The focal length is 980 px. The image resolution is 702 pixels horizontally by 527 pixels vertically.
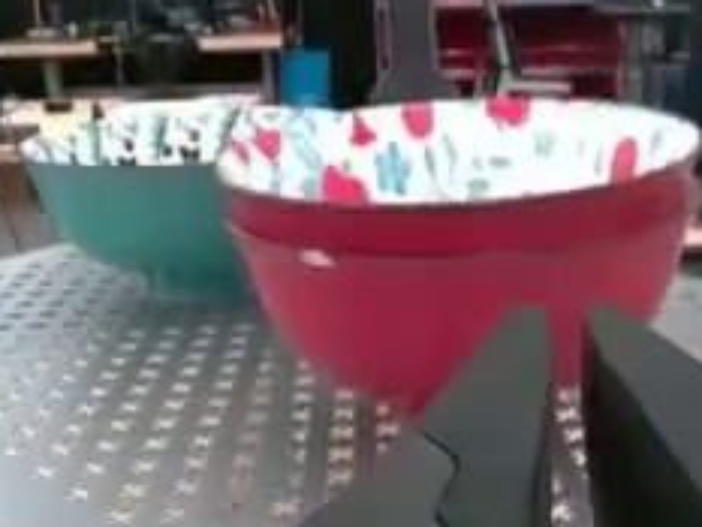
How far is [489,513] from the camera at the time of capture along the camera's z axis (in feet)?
0.206

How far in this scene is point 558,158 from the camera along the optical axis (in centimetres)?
27.6

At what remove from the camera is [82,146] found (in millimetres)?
368

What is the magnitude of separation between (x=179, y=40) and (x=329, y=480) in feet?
13.988

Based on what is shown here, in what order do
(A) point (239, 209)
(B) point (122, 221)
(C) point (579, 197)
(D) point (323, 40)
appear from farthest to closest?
1. (D) point (323, 40)
2. (B) point (122, 221)
3. (A) point (239, 209)
4. (C) point (579, 197)

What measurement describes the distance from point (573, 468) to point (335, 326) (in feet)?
0.202

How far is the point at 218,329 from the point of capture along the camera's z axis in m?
0.319

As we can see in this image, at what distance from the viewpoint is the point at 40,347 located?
0.315 meters

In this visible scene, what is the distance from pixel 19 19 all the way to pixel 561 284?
16.676ft

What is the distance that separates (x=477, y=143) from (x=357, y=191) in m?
0.041

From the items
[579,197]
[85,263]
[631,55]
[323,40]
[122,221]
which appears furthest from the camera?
[323,40]

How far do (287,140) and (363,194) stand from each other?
0.026 m

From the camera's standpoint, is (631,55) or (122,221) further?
(631,55)

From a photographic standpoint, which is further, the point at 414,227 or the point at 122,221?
the point at 122,221

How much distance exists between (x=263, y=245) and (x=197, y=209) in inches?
4.28

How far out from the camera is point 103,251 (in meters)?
0.331

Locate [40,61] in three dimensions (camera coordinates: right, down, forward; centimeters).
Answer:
(-140.9, -93.7, 464.0)

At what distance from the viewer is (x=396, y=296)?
0.196m

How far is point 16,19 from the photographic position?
485.9cm

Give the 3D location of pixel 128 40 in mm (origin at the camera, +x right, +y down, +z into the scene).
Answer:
(-954, -975, 4333)

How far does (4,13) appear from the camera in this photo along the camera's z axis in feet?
15.929

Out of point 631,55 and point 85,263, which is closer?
point 85,263

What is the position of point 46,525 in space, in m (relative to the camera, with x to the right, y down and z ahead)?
(-0.062, 0.054, 0.216)
